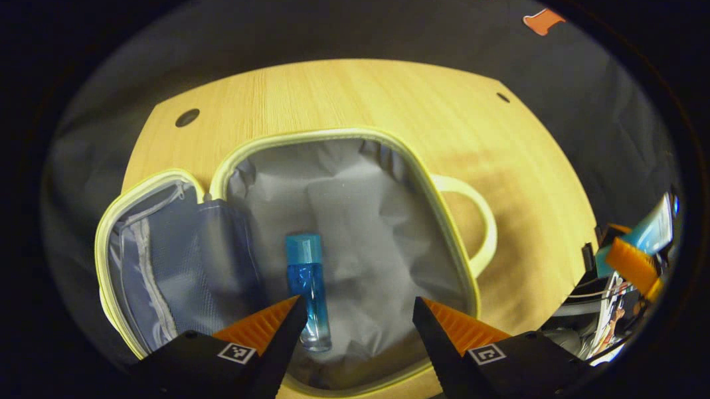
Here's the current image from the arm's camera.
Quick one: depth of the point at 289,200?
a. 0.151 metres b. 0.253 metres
b.
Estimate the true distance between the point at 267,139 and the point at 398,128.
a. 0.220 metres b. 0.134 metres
a.
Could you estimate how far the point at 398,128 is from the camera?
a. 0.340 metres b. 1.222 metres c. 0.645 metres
a.
